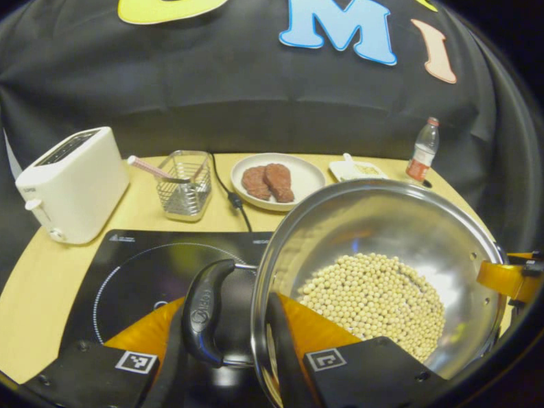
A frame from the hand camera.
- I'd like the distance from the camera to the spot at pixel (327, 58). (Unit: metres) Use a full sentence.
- The depth of the spot at pixel (327, 58) is 0.407 meters.
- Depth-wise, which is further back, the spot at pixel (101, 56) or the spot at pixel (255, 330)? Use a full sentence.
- Between the spot at pixel (101, 56) and the spot at pixel (255, 330), the one lying at greater depth is the spot at pixel (101, 56).
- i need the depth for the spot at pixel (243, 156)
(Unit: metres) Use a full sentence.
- The distance between the lens and the spot at pixel (243, 156) is 0.536 meters.
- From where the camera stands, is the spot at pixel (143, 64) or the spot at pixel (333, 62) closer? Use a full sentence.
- In this photo, of the spot at pixel (143, 64) and the spot at pixel (333, 62), the one closer to the camera is the spot at pixel (143, 64).
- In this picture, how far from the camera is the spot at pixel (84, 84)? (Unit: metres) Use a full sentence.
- The picture puts the spot at pixel (84, 84) at a depth of 0.321 meters.
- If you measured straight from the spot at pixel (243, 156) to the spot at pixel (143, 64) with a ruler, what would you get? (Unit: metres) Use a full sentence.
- The distance separating the spot at pixel (243, 156) and the spot at pixel (143, 64) is roughly 0.367 meters.
